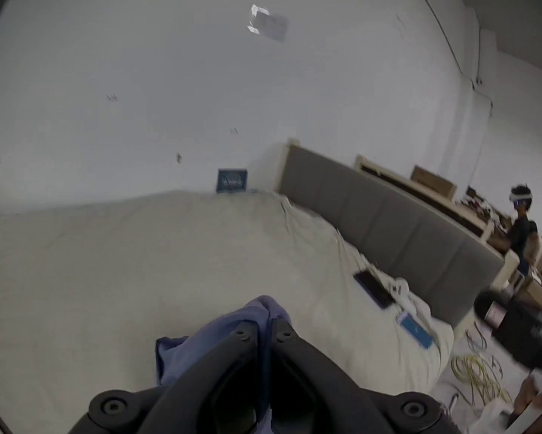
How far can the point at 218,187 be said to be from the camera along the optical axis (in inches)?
44.82

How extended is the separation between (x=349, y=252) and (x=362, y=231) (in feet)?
0.330

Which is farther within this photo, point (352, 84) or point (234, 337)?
point (352, 84)

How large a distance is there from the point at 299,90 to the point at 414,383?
4.564ft

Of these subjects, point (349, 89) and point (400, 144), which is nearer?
point (349, 89)

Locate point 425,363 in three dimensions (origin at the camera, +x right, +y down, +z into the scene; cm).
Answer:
(43.1, 39.4, 38.5)

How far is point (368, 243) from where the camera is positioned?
764 mm

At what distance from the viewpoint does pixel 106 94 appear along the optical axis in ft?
2.002

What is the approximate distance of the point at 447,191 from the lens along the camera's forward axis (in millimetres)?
2144

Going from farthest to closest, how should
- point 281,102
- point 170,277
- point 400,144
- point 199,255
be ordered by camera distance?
point 400,144, point 281,102, point 199,255, point 170,277

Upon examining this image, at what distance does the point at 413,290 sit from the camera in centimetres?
59.8

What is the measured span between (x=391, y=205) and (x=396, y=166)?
1.874 metres

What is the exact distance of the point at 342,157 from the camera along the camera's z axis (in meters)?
1.578

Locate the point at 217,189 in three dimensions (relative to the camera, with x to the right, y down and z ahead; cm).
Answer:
(-29.3, -15.6, 114.3)

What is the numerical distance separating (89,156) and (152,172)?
1.057 feet

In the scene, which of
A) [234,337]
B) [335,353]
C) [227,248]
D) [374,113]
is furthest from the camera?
[374,113]

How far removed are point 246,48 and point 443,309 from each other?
53.23 inches

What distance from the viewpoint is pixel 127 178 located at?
0.836 m

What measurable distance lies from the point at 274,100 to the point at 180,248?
0.912m

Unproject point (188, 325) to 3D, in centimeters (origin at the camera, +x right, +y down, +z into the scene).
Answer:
(-17.7, 23.2, 39.6)

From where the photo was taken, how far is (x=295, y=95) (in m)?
1.106

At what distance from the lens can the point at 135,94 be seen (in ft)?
2.255

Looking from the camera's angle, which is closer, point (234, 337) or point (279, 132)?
point (234, 337)
